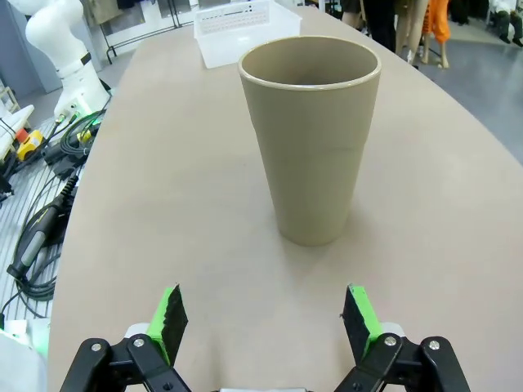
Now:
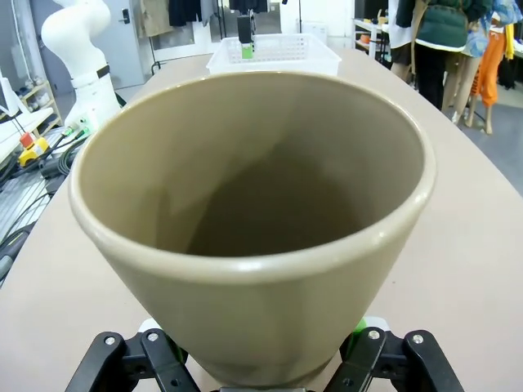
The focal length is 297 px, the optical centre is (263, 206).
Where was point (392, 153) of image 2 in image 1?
[353, 61]
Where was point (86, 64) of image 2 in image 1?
[69, 54]
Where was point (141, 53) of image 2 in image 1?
[94, 41]
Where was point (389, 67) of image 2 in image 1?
[340, 17]
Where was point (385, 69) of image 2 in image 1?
[337, 21]
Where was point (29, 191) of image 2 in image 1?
[35, 179]
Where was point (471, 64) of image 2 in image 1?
[419, 5]
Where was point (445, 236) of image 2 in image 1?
[401, 130]
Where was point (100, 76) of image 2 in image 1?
[84, 63]
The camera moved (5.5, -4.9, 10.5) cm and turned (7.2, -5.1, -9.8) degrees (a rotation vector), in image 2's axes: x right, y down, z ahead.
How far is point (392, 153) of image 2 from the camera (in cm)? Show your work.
Match in image 1: (353, 61)
Lens distortion: too large to triangulate
Depth ~ 8.3 cm
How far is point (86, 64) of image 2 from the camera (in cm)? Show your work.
Match in image 1: (69, 54)
Lens distortion: too large to triangulate
Depth ~ 59.5 cm
